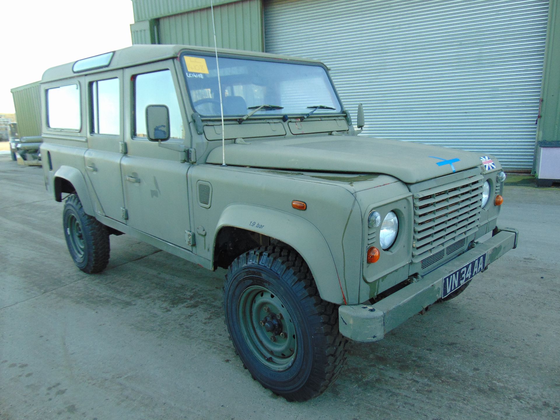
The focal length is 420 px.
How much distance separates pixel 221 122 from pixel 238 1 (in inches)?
391

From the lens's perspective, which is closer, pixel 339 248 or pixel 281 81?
pixel 339 248

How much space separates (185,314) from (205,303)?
248mm

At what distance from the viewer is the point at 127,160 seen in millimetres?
3482

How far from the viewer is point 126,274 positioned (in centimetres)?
448

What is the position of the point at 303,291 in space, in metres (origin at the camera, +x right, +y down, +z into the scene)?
(0.12, 0.42, 2.16)

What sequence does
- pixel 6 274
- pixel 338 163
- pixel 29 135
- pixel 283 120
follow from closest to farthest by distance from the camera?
pixel 338 163 → pixel 283 120 → pixel 6 274 → pixel 29 135

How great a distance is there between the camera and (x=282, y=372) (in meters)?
2.41

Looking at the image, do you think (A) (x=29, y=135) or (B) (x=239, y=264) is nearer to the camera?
(B) (x=239, y=264)

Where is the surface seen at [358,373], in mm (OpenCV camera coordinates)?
(503, 1045, 2672)

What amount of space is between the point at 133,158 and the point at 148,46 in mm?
887

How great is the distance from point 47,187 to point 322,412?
4.11 metres

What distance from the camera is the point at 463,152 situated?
2.92m

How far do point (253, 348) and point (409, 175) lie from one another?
1391 millimetres

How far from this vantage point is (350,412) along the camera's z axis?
232 cm

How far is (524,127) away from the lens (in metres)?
8.87

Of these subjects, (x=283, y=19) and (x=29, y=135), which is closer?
(x=283, y=19)

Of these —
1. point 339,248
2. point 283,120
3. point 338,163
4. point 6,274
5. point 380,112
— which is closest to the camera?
point 339,248

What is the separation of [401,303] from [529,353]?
1.38 m

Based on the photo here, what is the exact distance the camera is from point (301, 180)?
2.24 meters

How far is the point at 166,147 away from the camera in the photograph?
298 centimetres

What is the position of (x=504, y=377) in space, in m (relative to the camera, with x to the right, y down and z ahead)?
(1.37, 1.03, 2.56)

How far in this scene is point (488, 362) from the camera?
8.93 feet
